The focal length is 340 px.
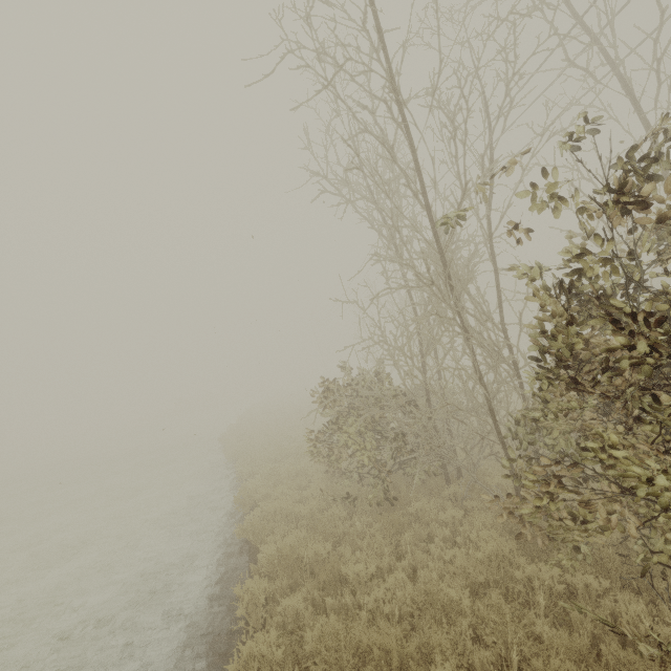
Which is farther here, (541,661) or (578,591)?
(578,591)

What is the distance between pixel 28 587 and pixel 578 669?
12.2 metres

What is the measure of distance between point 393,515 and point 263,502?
4.51 metres

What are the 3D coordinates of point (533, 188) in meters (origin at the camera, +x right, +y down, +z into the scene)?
(1.54, -1.15, 2.62)

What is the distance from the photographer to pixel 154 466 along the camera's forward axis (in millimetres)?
19859

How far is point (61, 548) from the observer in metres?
10.8

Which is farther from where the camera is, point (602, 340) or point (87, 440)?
point (87, 440)

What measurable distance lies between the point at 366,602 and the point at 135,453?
1022 inches

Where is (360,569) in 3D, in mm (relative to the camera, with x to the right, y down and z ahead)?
(398, 3787, 5422)

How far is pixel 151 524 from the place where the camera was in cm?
1125

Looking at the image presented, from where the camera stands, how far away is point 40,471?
2467 centimetres

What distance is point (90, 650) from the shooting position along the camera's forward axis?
5879mm

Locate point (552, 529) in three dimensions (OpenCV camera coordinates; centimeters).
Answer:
(263, 236, 407)

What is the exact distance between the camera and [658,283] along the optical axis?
29.6 m

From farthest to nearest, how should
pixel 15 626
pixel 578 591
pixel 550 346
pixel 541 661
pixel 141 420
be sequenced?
1. pixel 141 420
2. pixel 15 626
3. pixel 578 591
4. pixel 541 661
5. pixel 550 346

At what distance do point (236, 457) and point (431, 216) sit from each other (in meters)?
14.7

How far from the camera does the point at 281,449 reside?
14.7 meters

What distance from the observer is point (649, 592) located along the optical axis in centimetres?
438

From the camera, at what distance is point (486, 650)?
3914 millimetres

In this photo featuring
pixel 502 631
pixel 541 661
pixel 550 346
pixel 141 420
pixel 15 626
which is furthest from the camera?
pixel 141 420

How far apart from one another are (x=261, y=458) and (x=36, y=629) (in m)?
8.44

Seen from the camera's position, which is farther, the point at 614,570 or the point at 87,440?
the point at 87,440
